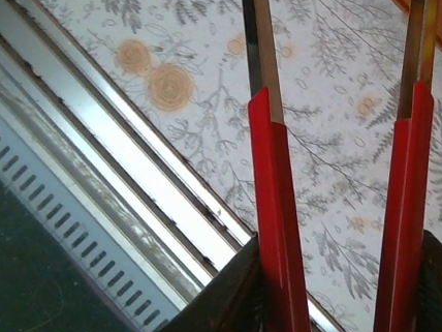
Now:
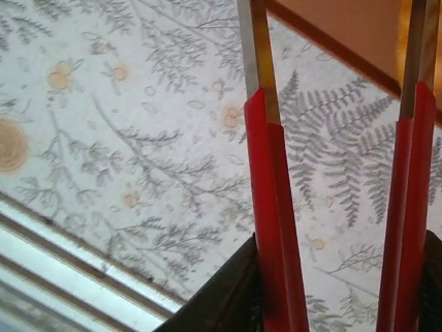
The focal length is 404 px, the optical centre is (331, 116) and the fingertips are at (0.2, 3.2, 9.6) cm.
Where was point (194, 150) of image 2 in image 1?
[327, 127]
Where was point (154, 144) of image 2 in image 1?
[296, 114]
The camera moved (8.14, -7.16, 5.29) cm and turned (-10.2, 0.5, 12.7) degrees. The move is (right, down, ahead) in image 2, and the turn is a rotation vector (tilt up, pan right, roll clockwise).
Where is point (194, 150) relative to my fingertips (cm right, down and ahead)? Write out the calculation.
Match in image 1: (327, 127)
Lens distortion: small
Without the rotation = (327, 127) rotated by (10.2, -0.5, -12.7) degrees = (318, 56)
Disparity in x = 318 - 194 = 124 px
Pixels from centre = 318 - 331 = -13 px
Depth = (focal length · move right - pixels from centre · move ahead) / disparity = (404 · 8.14 - (-13) · 5.29) / 124 = (3288.56 - (-68.77)) / 124 = 3357.33 / 124 = 27.1 cm
Right of the camera = (x - centre x) · depth / focal length = (194 - 331) · 27.1 / 404 = -9.2 cm
Down from the camera = (y - centre y) · depth / focal length = (150 - 116) · 27.1 / 404 = 2.3 cm
Offset = (right, down, depth) - fingertips = (-9.2, 2.3, 27.1) - (0.2, 3.2, 9.6) = (-9.4, -0.9, 17.5) cm
Is that point where the fingertips would close? no
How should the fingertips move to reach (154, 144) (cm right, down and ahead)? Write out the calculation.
Match in image 1: (296, 114)
Lens distortion: small
Without the rotation = (296, 114) rotated by (10.2, -0.5, -12.7) degrees = (284, 50)
Disparity in x = 284 - 154 = 130 px
Pixels from centre = 284 - 331 = -47 px
Depth = (focal length · move right - pixels from centre · move ahead) / disparity = (404 · 8.14 - (-47) · 5.29) / 130 = (3288.56 - (-248.63)) / 130 = 3537.19 / 130 = 27.2 cm
Right of the camera = (x - centre x) · depth / focal length = (154 - 331) · 27.2 / 404 = -11.9 cm
Down from the camera = (y - centre y) · depth / focal length = (144 - 116) · 27.2 / 404 = 1.9 cm
Offset = (right, down, depth) - fingertips = (-11.9, 1.9, 27.2) - (0.2, 3.2, 9.6) = (-12.1, -1.3, 17.6) cm
Is that point where the fingertips would close? no
